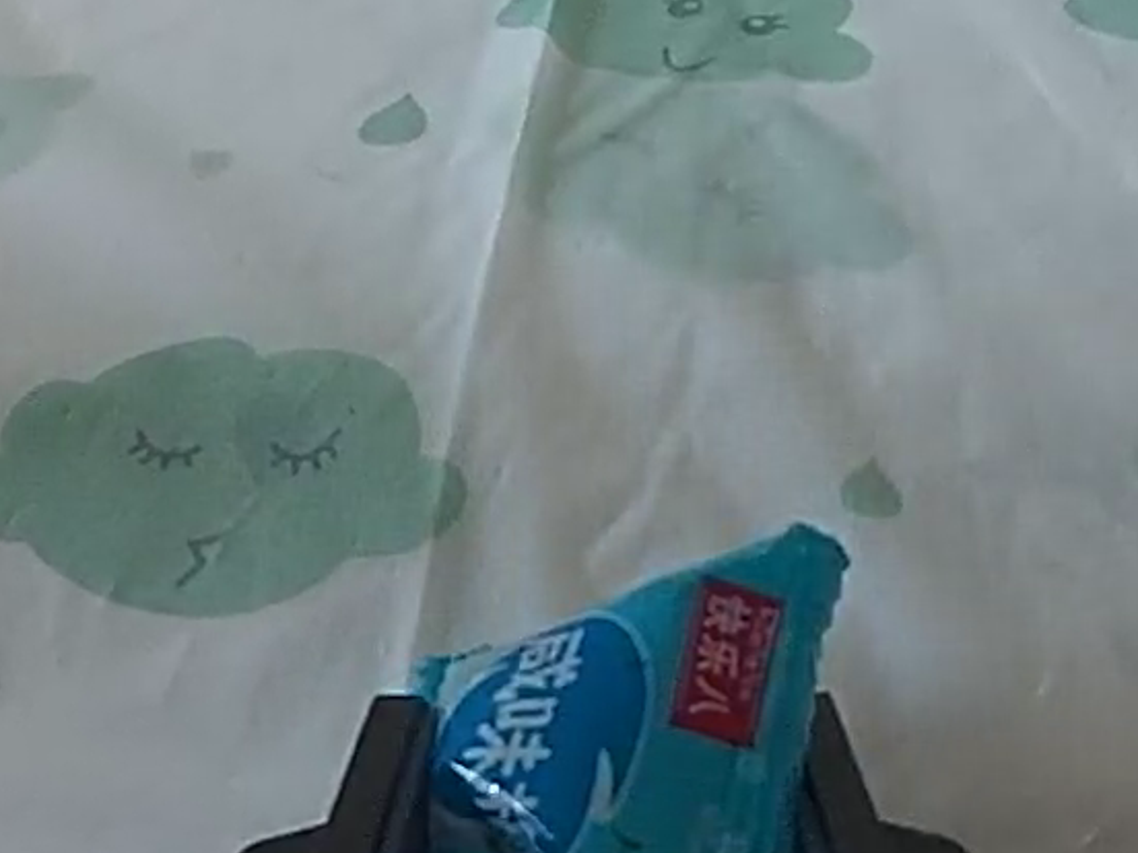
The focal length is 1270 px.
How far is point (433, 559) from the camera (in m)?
0.149
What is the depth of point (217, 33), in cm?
23.3
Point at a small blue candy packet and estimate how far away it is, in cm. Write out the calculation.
Position in the image: (613, 761)
Edges: (434, 776), (801, 783)
Span in pixels = √((801 − 434)² + (783 − 776)²) = 367 px
Physical span ≈ 3.0 cm
Depth = focal length × physical span ÷ span in pixels = 1270 × 3.0 ÷ 367 = 10.4 cm
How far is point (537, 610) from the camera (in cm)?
14.3
